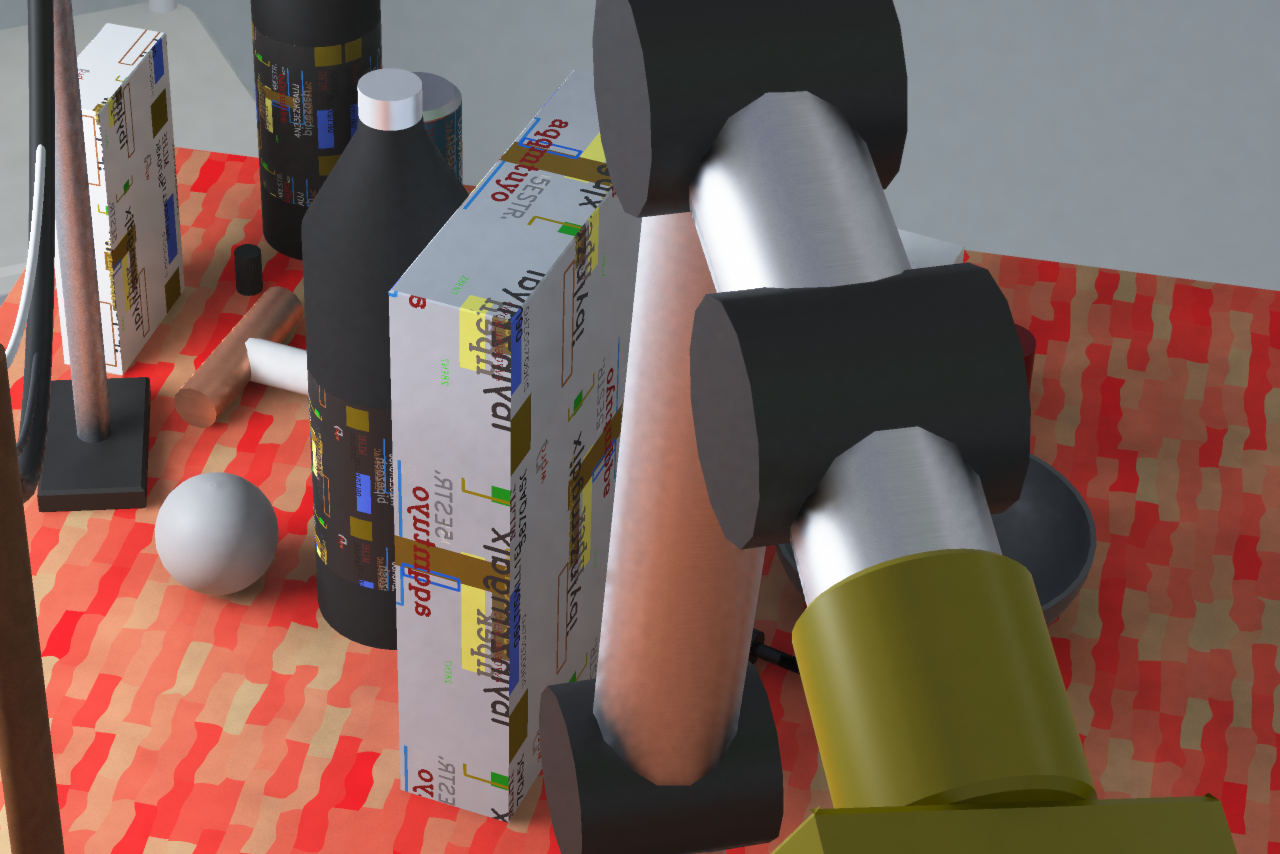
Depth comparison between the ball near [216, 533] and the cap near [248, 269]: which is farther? the cap
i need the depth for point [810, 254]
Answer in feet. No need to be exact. 3 ft
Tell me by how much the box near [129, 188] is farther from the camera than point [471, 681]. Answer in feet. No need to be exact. 1 ft
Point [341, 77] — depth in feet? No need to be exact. 6 ft
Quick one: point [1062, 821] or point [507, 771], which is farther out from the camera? point [507, 771]
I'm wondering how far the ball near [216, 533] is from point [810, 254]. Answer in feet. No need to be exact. 2 ft
